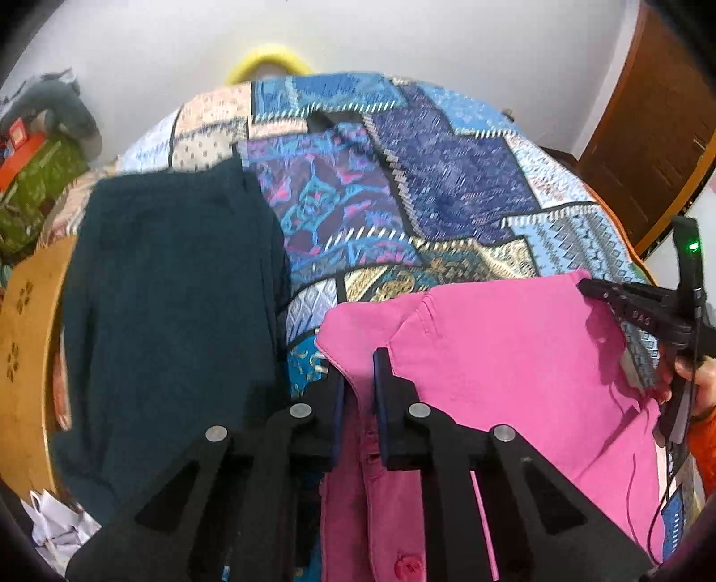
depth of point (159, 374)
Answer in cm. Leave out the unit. 12.9
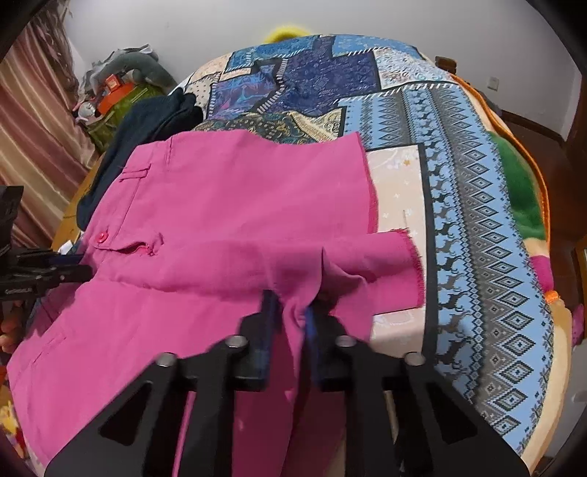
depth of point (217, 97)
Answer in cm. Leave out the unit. 45.7
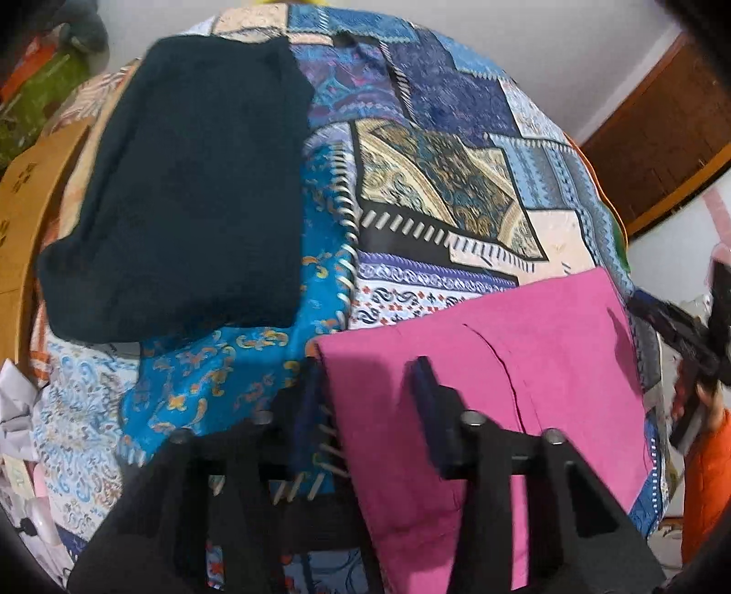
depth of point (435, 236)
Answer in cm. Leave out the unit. 21.3
